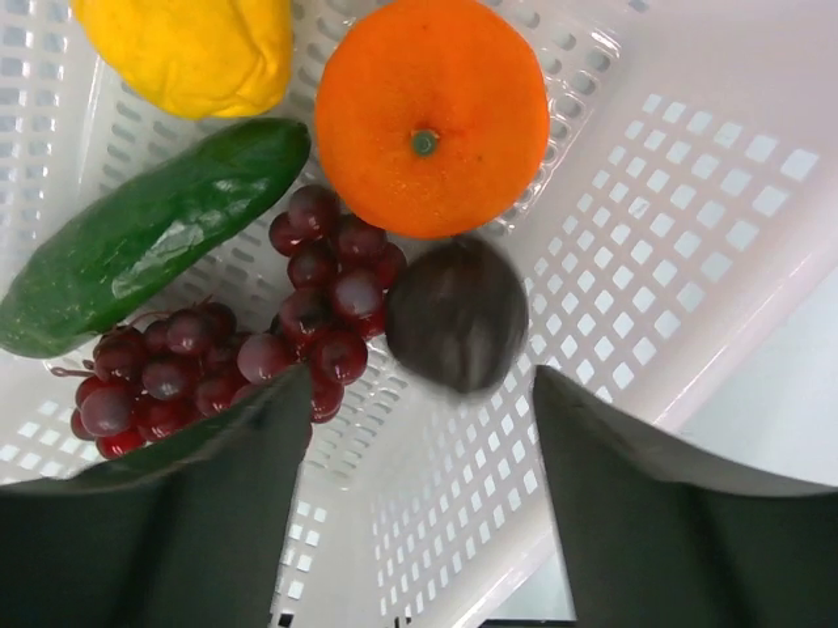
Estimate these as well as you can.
Input: For a narrow frame that holds only half the photo, right or left, which half should go in so the yellow fruit seen at <199, 58> is excluded?
Output: right
Input: Which half of the frame is the worse place to drop a tool that must not touch the yellow fruit seen at <199, 58>, right or left?
Output: left
